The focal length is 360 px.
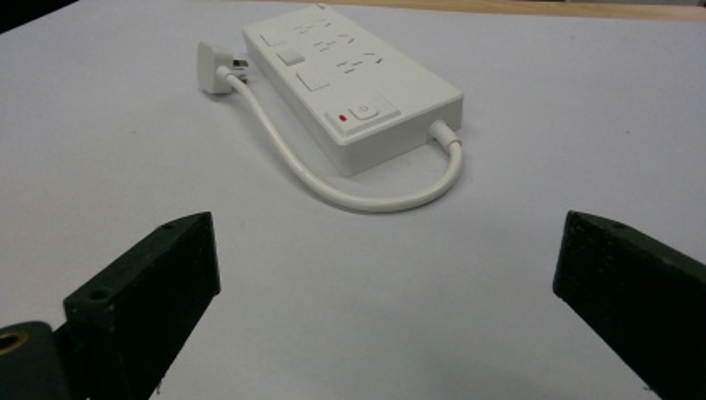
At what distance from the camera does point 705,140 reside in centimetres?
20.1

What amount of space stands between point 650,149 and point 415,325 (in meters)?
0.17

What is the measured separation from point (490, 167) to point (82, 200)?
0.25m

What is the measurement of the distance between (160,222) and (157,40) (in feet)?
0.98

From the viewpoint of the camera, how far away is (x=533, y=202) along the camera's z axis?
18.5 cm

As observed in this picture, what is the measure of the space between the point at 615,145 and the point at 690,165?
0.03 metres

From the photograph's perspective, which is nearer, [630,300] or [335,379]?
[630,300]

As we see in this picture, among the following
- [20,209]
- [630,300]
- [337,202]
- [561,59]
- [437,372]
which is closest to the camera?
[630,300]

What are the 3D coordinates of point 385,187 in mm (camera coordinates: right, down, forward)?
(19, -7, 205)

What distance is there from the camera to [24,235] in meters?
0.21

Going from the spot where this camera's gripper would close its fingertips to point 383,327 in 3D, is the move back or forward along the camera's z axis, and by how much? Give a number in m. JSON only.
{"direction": "forward", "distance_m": 0.037}

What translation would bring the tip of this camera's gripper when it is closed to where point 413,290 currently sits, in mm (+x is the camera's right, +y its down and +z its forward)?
(18, 34, 47)

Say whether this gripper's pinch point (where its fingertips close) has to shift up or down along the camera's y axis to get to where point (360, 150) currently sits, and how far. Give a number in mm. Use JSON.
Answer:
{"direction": "up", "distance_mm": 34}

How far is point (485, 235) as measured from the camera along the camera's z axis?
0.17m

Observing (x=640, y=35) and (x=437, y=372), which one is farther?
(x=640, y=35)

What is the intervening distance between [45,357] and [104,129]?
291 millimetres

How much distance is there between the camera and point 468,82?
271 millimetres

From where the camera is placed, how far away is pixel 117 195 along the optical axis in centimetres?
22.6

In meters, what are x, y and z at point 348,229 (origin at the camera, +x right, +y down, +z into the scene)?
(-0.002, 0.015, 0.187)

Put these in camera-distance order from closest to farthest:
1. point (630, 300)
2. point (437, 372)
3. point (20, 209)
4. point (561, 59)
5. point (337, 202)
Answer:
point (630, 300), point (437, 372), point (337, 202), point (20, 209), point (561, 59)

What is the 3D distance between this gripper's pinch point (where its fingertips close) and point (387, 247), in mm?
67

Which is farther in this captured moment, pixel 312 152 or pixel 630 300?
pixel 312 152

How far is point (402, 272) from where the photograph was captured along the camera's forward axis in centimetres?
16.6

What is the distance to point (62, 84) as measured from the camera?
13.87 inches

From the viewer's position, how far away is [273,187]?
215mm

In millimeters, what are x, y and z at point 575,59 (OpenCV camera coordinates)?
(172, -108, 277)

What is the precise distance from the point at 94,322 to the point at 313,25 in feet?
1.02
